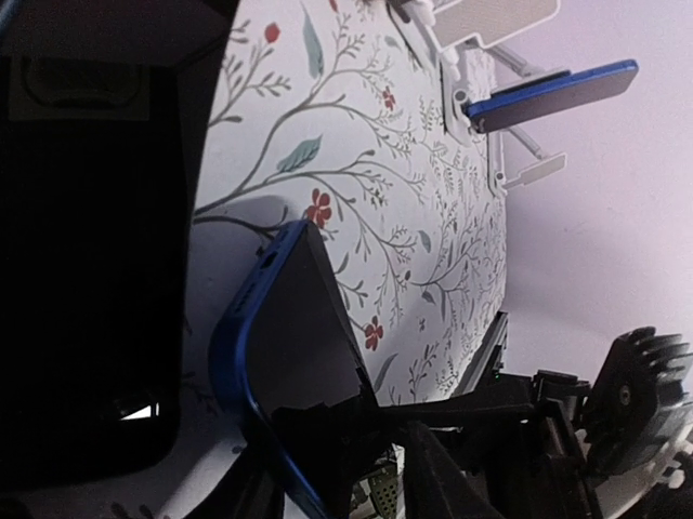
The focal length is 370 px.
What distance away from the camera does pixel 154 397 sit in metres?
0.069

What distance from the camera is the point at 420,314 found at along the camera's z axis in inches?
9.16

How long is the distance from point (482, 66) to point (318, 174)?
0.410 metres

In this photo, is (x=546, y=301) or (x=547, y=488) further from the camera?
(x=546, y=301)

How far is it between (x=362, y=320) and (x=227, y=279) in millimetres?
82

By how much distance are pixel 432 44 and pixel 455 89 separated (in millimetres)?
70

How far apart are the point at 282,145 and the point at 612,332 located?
0.682 meters

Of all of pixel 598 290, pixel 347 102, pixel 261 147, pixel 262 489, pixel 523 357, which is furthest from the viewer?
pixel 523 357

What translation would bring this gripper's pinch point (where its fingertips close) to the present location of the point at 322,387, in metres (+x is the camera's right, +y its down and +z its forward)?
(-0.007, -0.011, 0.014)

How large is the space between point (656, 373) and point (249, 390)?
12.2 cm

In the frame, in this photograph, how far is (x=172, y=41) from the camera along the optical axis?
7.0cm

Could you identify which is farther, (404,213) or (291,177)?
(404,213)

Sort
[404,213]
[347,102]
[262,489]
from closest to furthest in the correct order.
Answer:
[262,489]
[347,102]
[404,213]

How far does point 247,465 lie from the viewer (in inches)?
2.72

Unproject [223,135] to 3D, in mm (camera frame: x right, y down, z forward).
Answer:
(-34, -33, 97)

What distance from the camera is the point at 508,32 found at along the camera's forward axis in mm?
200

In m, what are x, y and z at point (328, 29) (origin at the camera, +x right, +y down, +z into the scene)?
(-0.006, -0.095, 0.136)

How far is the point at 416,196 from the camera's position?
0.219 meters

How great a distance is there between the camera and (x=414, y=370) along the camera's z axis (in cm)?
23.0

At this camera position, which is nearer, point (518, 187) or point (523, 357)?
point (518, 187)

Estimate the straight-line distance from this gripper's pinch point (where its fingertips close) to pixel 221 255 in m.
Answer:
0.062

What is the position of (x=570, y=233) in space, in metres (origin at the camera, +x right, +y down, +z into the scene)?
(0.393, -0.037, 0.557)

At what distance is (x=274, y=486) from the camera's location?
0.065 metres

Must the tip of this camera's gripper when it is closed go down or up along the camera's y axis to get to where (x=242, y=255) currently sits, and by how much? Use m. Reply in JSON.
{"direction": "up", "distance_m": 0.051}

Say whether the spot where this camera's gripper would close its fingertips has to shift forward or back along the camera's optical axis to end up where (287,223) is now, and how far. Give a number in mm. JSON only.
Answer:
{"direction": "forward", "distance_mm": 28}

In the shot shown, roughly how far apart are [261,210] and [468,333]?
30.8cm

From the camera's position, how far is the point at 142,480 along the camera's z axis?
2.92 inches
